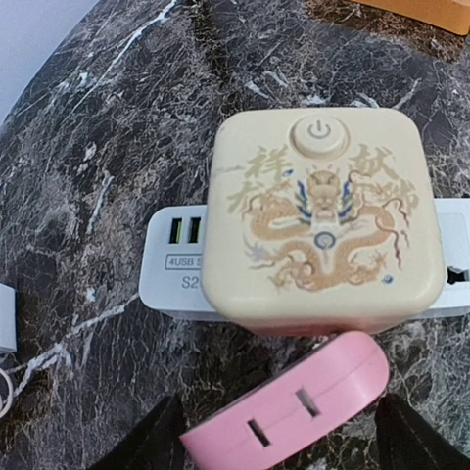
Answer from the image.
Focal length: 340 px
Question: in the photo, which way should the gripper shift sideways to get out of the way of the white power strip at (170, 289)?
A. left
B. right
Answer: B.

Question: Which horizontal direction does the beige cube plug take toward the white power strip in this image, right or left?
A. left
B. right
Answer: A.

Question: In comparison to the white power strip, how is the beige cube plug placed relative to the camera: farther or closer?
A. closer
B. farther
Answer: A.

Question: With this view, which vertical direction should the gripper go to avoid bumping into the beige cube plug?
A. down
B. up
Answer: A.

